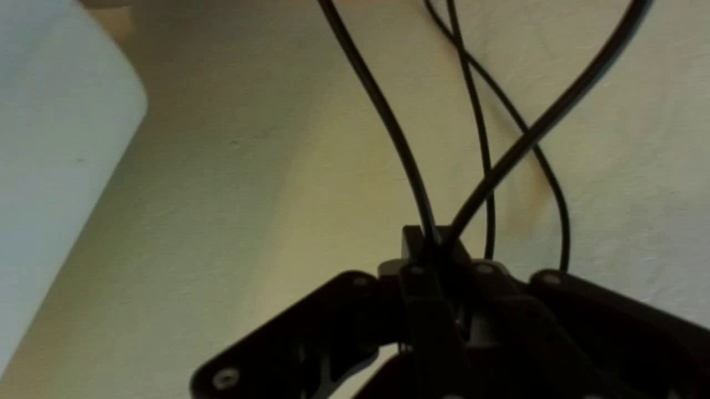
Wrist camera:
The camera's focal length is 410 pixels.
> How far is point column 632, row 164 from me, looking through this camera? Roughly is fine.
That's 10 in.
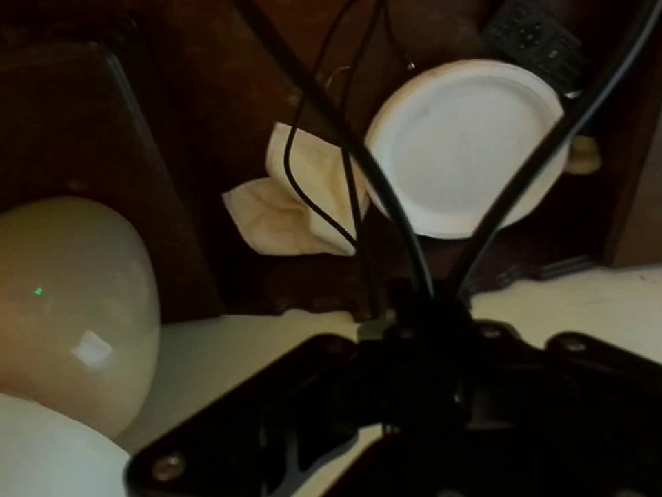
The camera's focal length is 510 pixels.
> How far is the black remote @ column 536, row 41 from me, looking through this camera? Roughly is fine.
That's 23 in.
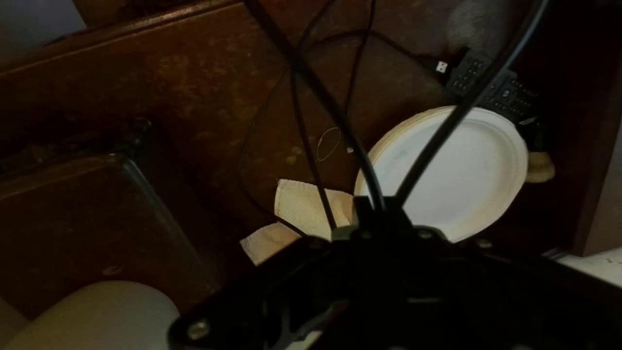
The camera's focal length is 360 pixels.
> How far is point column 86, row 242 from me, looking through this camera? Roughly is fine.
That's 16 in.
